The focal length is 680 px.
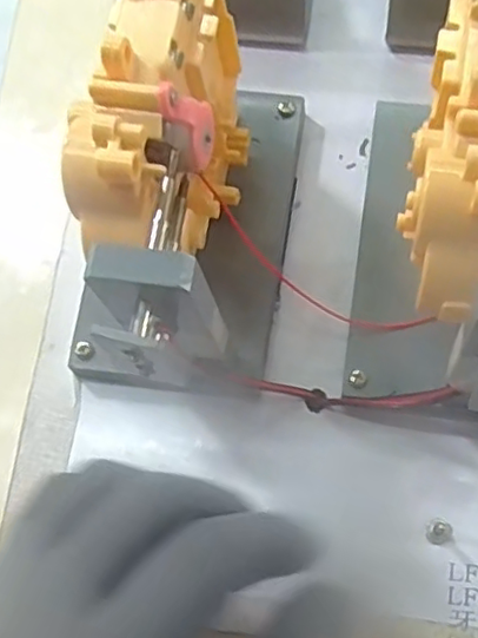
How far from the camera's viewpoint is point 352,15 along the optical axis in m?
0.31

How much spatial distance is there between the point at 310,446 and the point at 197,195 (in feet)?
0.30

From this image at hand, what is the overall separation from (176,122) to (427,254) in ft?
0.25

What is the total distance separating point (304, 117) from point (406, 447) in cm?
13.8

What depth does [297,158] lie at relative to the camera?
0.937ft

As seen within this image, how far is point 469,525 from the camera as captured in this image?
219 mm

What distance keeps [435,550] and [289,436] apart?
66 millimetres

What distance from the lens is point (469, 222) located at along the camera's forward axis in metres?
0.19

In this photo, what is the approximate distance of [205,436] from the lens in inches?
9.70

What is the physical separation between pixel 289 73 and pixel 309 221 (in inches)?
2.49

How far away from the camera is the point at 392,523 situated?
0.22 m

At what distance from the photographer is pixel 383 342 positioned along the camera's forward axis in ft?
0.79

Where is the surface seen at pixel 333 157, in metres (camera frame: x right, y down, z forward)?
(0.039, -0.062, 0.286)

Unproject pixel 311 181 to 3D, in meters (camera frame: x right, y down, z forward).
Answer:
(0.030, -0.052, 0.283)

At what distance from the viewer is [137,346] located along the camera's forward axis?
0.604ft

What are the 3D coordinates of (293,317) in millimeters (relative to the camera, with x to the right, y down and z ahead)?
(21, 1, 261)

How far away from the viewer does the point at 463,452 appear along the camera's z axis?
0.752 feet

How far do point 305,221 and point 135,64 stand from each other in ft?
0.30
